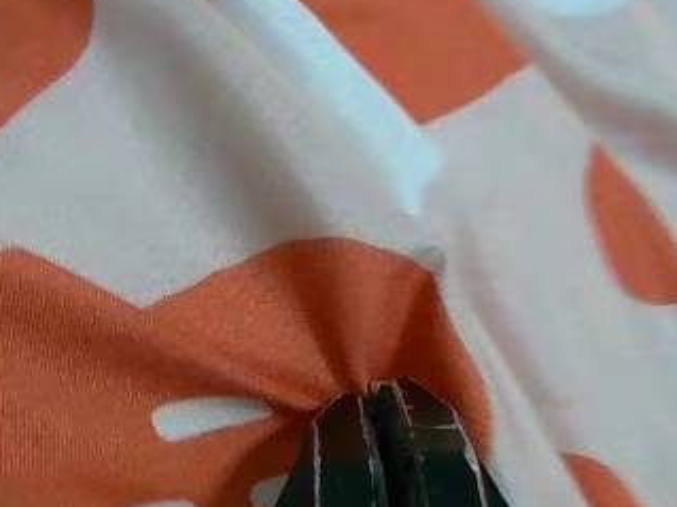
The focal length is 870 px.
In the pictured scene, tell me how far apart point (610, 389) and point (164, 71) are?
3.22 inches

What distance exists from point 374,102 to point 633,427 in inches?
2.61

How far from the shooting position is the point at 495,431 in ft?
0.356

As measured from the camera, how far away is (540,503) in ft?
0.369

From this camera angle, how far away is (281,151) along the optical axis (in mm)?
105

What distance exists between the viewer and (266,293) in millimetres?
106

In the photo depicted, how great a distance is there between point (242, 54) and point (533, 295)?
2.13 inches

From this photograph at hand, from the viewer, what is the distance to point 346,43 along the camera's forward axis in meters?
0.125

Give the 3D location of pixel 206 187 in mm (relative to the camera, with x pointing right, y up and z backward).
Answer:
(-16, 8, -107)

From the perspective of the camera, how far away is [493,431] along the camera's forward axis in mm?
109

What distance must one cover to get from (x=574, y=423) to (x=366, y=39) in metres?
0.064

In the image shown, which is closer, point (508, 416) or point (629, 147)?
point (508, 416)

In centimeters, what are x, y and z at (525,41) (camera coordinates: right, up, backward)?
(3.2, 3.6, -15.1)

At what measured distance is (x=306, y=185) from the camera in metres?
0.105

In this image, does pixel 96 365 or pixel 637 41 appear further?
pixel 637 41

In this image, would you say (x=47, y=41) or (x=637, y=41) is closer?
(x=47, y=41)

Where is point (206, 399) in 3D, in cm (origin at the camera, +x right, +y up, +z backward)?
(-1.6, -1.7, -10.1)

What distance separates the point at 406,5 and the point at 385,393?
0.064 meters

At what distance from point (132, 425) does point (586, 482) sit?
0.217 feet

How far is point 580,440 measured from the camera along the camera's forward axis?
0.126m

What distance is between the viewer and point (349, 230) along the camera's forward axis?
0.105m
